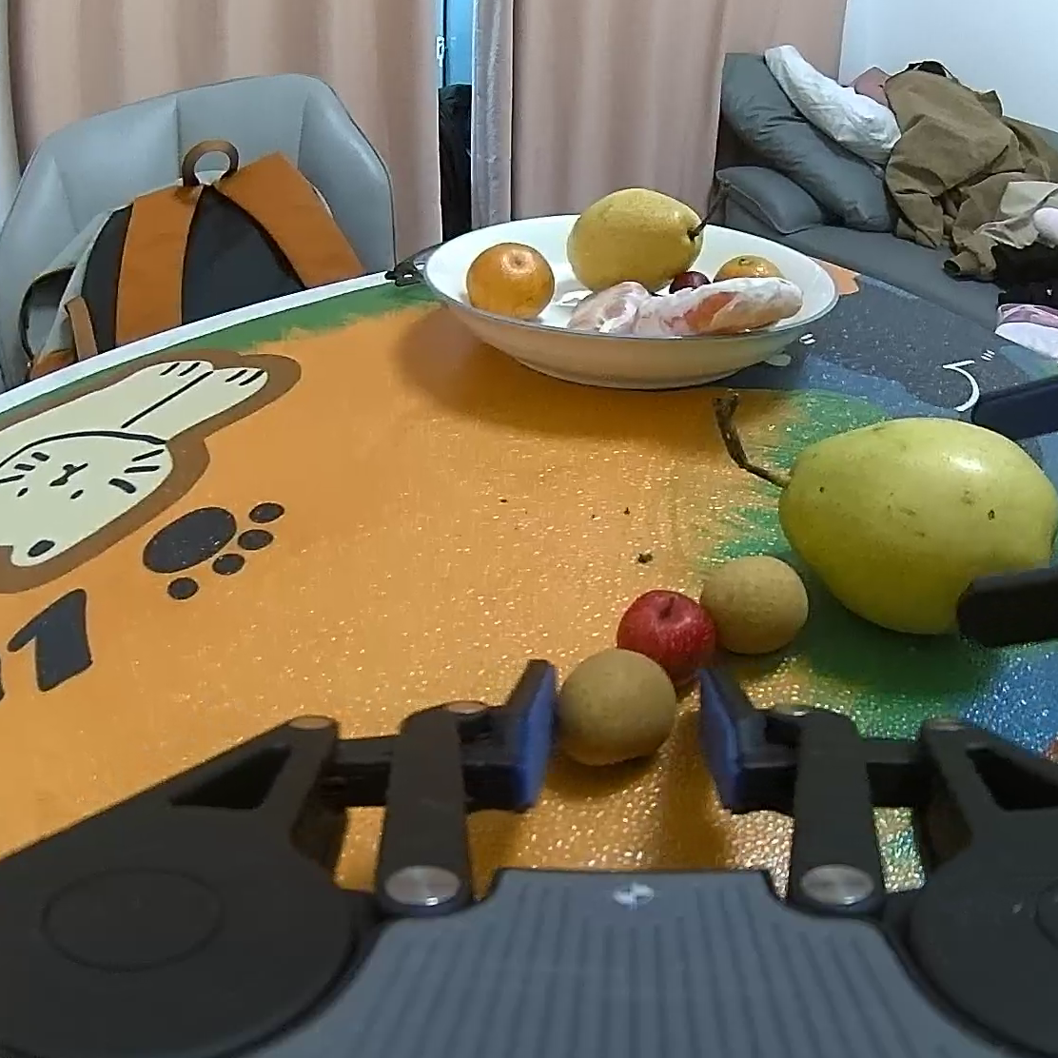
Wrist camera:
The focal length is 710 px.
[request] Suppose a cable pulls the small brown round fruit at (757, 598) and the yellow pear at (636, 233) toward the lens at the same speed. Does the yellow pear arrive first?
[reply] no
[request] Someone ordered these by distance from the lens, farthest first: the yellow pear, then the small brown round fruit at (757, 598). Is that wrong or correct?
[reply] correct
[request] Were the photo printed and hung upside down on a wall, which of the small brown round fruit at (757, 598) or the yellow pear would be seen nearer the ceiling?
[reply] the small brown round fruit
